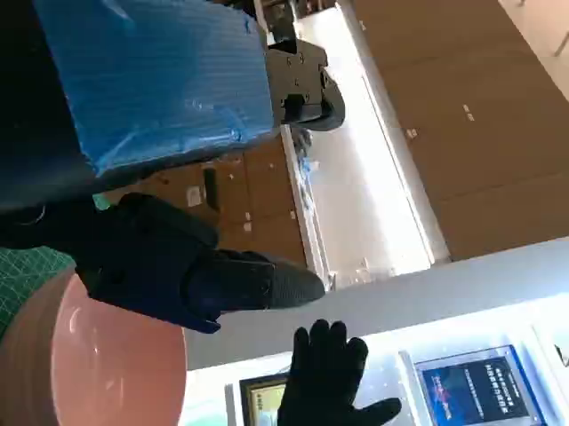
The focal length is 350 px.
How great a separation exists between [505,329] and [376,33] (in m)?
2.15

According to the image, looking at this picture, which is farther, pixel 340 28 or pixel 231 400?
pixel 340 28

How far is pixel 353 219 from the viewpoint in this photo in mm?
2110

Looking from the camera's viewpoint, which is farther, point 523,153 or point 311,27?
point 311,27

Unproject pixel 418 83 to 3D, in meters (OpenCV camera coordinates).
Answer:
(0.858, -0.837, 2.204)

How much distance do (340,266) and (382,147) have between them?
0.83 metres

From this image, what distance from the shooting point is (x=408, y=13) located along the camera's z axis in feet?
8.04

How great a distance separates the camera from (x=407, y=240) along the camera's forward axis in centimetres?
198.5

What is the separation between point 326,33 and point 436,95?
1.08 metres

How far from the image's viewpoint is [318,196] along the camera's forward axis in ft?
7.25

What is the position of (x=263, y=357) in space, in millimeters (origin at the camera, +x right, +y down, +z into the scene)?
(-58, 414, 1011)

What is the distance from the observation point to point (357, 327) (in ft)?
3.28

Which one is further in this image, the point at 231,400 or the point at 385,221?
the point at 385,221

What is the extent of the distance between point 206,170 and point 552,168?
1837 mm

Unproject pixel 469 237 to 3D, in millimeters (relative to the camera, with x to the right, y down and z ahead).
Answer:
(951, 114, 1768)

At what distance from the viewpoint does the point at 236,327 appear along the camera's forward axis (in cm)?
105.2

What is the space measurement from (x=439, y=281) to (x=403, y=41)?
197.0cm

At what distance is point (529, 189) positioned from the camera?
1.80 meters

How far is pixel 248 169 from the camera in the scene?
200.2 cm

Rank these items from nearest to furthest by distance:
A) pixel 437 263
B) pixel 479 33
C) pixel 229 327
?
1. pixel 229 327
2. pixel 437 263
3. pixel 479 33

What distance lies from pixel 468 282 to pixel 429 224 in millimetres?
932

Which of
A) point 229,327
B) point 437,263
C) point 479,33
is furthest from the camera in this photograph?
point 479,33

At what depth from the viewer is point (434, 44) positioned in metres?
2.30
